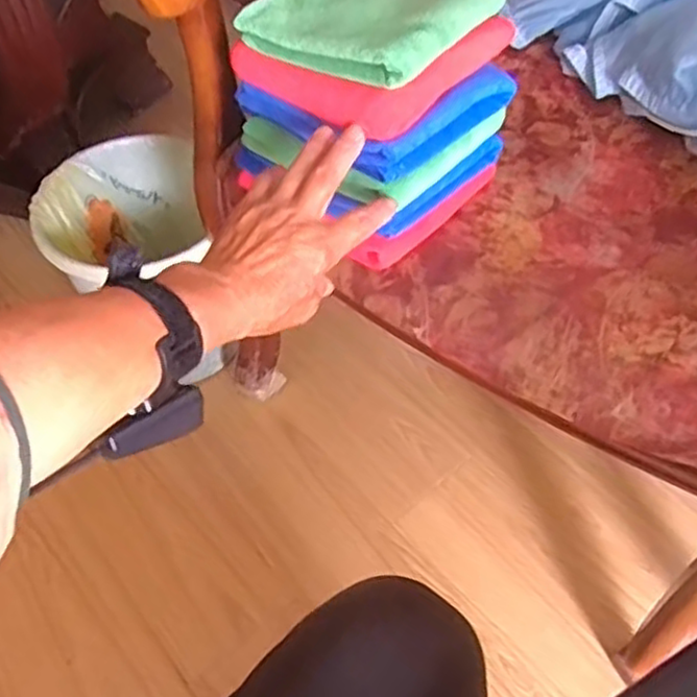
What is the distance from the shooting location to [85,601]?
0.877 meters

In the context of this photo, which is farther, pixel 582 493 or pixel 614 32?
pixel 582 493

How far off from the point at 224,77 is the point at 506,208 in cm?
27.9

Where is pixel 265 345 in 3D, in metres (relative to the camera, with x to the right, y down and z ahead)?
(-0.112, -0.003, 0.980)

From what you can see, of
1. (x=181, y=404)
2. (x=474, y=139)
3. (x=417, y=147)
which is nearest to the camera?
(x=181, y=404)

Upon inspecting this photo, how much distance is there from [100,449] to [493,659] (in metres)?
0.613

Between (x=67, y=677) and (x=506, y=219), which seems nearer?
(x=506, y=219)

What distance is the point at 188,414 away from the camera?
45.5 centimetres

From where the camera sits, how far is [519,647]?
0.855m

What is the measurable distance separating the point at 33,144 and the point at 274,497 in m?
0.782

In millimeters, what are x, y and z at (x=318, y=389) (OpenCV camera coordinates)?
(-45, 62, 1092)

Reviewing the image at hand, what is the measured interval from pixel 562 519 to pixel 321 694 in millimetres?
634

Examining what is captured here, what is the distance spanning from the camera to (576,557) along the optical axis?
923 millimetres

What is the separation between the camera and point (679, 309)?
1.876 feet

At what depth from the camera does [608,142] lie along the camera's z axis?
2.403ft

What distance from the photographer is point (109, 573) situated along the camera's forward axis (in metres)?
0.896

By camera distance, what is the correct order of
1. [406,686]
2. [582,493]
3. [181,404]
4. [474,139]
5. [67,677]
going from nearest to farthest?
1. [406,686]
2. [181,404]
3. [474,139]
4. [67,677]
5. [582,493]

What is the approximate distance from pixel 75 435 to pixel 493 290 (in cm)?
35.5

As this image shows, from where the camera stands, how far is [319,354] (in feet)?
3.714

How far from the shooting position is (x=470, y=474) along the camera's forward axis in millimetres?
986

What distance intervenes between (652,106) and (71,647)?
2.823 feet

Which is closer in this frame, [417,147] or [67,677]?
[417,147]

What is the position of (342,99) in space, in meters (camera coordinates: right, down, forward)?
(-0.004, -0.180, 0.533)
